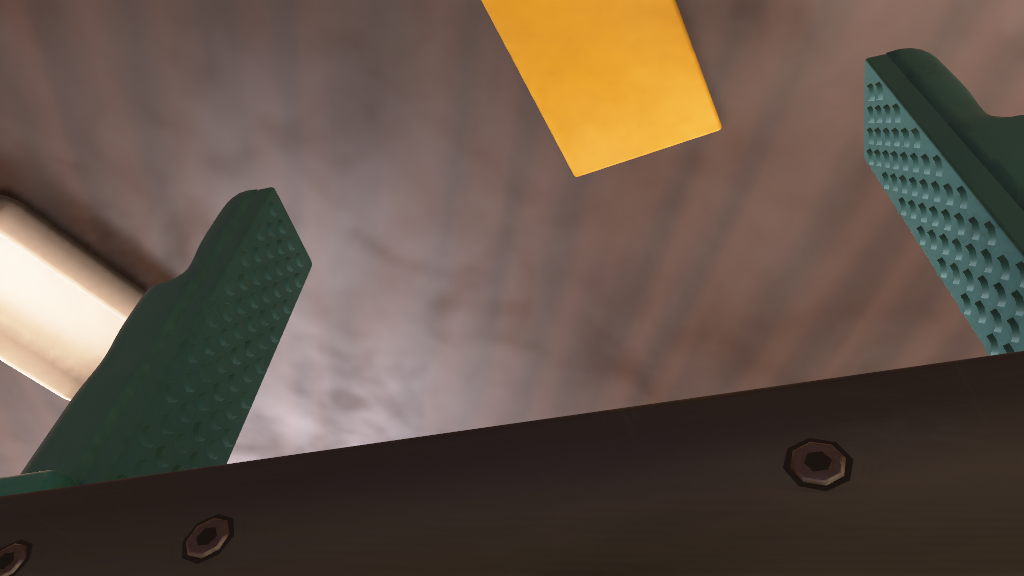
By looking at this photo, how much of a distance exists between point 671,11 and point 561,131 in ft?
0.133

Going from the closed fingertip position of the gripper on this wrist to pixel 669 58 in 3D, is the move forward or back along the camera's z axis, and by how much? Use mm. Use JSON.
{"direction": "forward", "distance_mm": 32}

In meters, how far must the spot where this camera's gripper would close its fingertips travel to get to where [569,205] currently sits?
0.068

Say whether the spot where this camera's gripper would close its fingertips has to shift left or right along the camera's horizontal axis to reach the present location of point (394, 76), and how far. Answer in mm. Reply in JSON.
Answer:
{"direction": "left", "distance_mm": 39}

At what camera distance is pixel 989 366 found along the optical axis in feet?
0.199

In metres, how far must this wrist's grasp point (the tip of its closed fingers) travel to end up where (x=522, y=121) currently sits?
0.055

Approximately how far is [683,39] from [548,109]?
3.7cm

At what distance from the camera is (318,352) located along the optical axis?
279 mm

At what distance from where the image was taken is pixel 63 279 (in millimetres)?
265

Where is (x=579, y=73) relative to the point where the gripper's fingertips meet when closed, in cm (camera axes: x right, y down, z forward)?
(0.7, -2.9, 3.7)

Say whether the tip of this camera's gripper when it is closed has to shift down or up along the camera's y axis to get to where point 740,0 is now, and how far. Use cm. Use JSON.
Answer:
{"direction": "up", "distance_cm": 4.1}

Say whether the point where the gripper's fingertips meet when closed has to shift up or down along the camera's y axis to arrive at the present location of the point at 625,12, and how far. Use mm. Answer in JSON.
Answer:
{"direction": "up", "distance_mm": 40}

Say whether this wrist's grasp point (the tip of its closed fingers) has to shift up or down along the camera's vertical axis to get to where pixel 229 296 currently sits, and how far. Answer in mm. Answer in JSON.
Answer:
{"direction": "down", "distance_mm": 24}

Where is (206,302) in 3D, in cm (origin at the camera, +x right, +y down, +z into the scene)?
(-4.9, 0.2, 12.7)

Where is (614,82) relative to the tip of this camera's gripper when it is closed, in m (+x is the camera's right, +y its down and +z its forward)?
(0.016, -0.027, 0.038)

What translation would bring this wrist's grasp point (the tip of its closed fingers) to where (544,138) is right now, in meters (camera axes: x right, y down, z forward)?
(0.000, -0.017, 0.054)

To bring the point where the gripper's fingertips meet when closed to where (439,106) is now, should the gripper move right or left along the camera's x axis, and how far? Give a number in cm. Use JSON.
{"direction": "left", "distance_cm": 2.8}

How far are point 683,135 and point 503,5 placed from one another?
0.180ft

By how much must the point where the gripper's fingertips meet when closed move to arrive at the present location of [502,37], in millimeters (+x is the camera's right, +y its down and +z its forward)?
(-11, -37, 34)

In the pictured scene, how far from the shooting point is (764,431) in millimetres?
61
